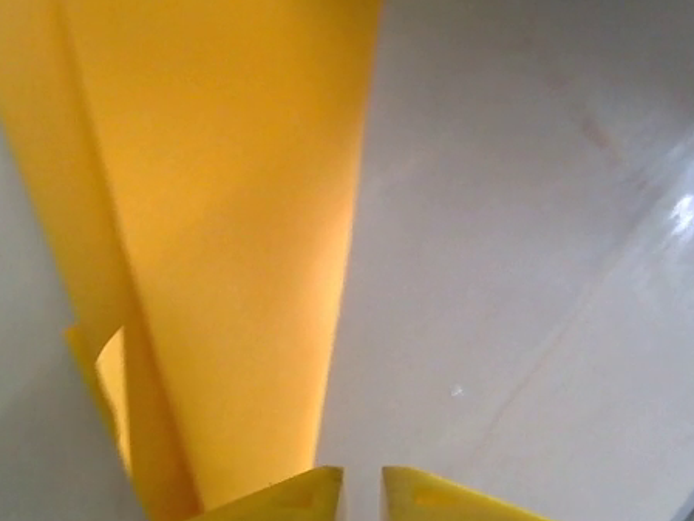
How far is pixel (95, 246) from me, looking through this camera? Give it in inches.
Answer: approx. 3.3 inches
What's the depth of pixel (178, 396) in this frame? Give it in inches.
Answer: approx. 3.8 inches
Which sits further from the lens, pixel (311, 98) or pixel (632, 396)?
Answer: pixel (632, 396)
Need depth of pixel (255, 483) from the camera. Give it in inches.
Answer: approx. 4.2 inches
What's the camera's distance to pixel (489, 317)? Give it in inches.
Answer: approx. 4.9 inches
